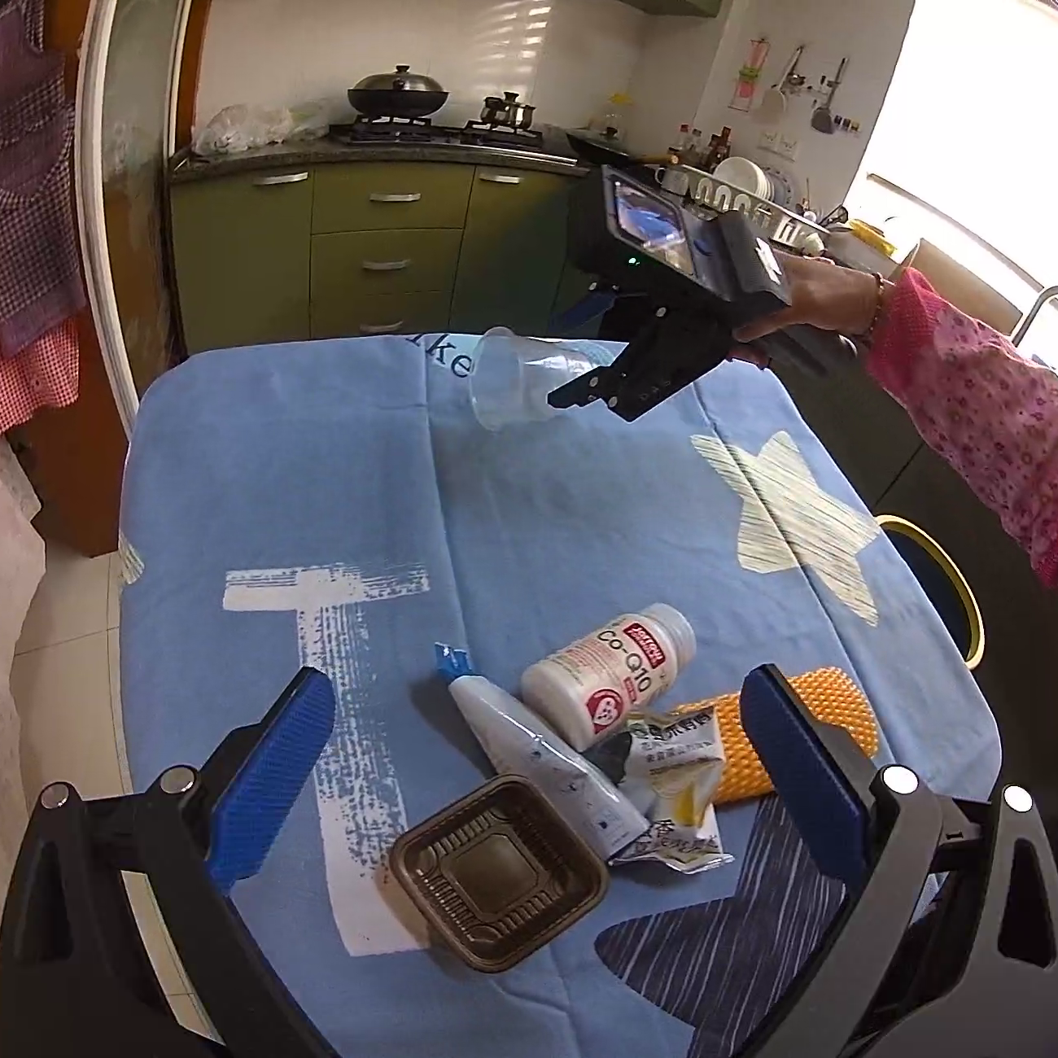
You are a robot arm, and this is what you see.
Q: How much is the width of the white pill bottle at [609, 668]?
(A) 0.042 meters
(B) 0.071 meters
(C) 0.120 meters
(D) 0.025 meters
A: A
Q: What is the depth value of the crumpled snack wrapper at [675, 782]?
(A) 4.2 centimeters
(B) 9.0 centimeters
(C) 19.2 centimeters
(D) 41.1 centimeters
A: C
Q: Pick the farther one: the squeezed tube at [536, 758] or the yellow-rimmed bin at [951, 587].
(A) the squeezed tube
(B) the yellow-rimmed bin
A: B
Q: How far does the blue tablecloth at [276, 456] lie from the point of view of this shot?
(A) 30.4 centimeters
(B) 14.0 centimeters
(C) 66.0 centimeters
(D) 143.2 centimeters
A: A
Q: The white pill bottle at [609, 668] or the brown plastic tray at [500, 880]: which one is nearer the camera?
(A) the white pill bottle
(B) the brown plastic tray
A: B
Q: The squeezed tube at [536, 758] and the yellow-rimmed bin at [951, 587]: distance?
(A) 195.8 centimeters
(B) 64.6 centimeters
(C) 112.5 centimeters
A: B
